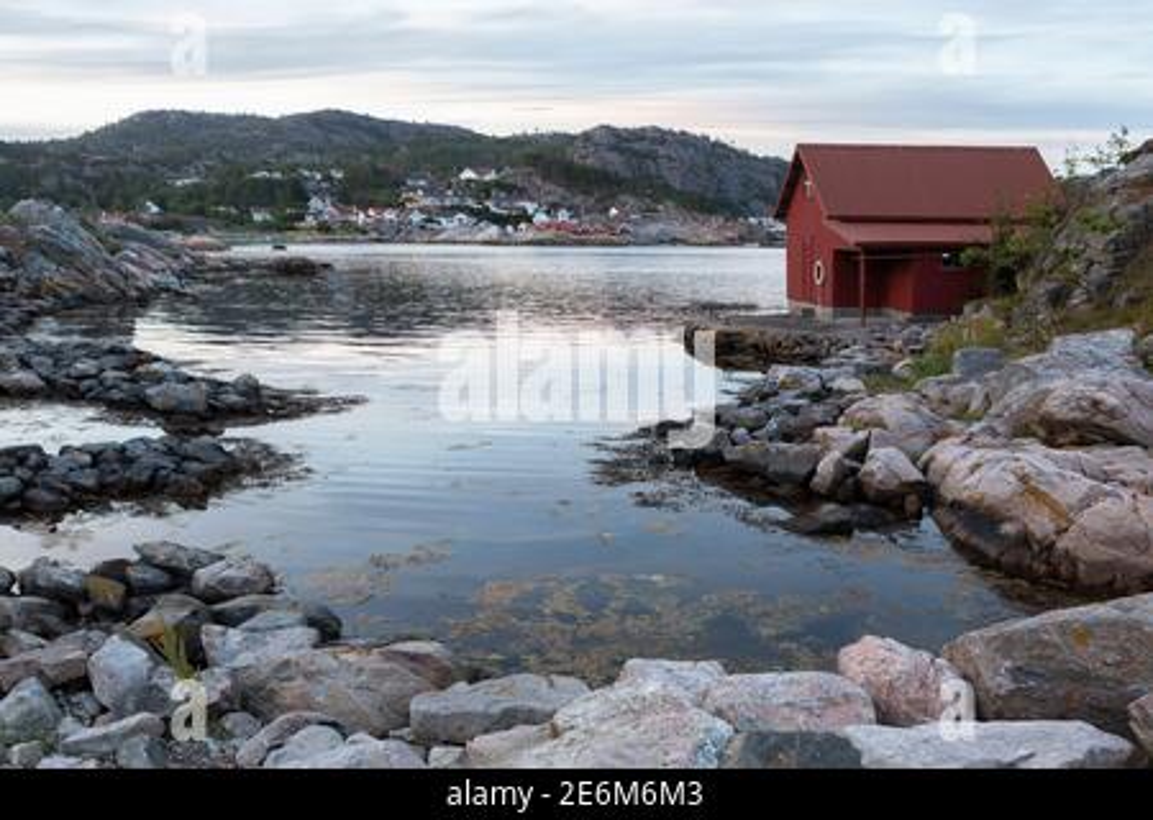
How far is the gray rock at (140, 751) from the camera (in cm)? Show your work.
Edges: (113, 757), (166, 757)
True size ≈ 36.0 cm
Apparent size = 166 − 113 = 53 px
Focal length ≈ 1200 px
Depth = focal length × true size ÷ apparent size = 1200 × 36.0 ÷ 53 = 815.1 cm
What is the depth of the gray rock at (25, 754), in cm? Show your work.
Edges: (7, 754), (44, 754)
True size ≈ 25.3 cm
Apparent size = 44 − 7 = 37 px
Depth = focal length × true size ÷ apparent size = 1200 × 25.3 ÷ 37 = 820.5 cm
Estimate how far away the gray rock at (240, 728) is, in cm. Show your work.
Edges: (218, 725), (262, 725)
True size ≈ 33.7 cm
Apparent size = 262 − 218 = 44 px
Depth = focal length × true size ÷ apparent size = 1200 × 33.7 ÷ 44 = 919.1 cm
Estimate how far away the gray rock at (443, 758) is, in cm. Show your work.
Edges: (427, 756), (464, 756)
True size ≈ 25.4 cm
Apparent size = 464 − 427 = 37 px
Depth = focal length × true size ÷ apparent size = 1200 × 25.4 ÷ 37 = 823.8 cm
